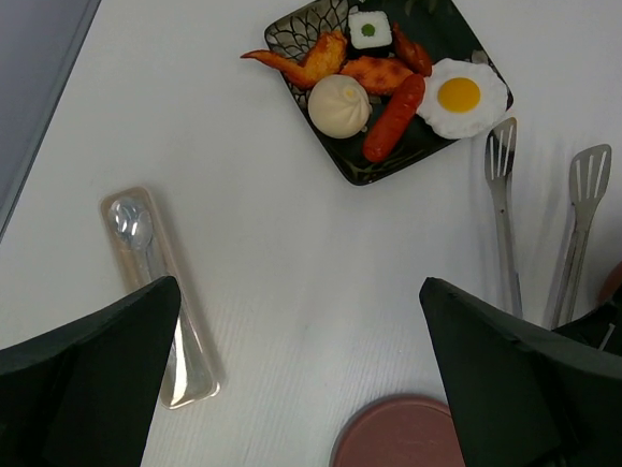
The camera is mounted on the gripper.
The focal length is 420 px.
- distance camera the black tray near 309,24
Answer in a sentence.
- The z-distance from the camera to the black tray near 309,24 is 42.7 cm.
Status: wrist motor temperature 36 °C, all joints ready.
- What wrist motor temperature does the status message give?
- 36 °C
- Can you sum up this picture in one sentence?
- A white table holds a dark tray of assorted food, a spoon in a clear case, some slotted metal utensils and a round reddish-brown item, with black gripper fingers at the lower edge.
- Work out how far the orange chicken wing near 326,58 is from the camera's viewpoint. Answer in a sentence.
- The distance between the lens and the orange chicken wing near 326,58 is 41.0 cm.
- Determine the distance from the red sausage near 391,134 to the orange chicken wing near 326,58. Answer in a sentence.
- The estimated distance from the orange chicken wing near 326,58 to the red sausage near 391,134 is 10.2 cm.
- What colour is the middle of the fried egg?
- Bright yellow
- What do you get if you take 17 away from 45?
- Taking 17 away from 45 leaves 28.
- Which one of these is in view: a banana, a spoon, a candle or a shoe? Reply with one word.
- Spoon
- What depth would a depth sensor at the camera report for the red sausage near 391,134? Answer in a sentence.
- In camera coordinates, the red sausage near 391,134 has a depth of 39.0 cm.
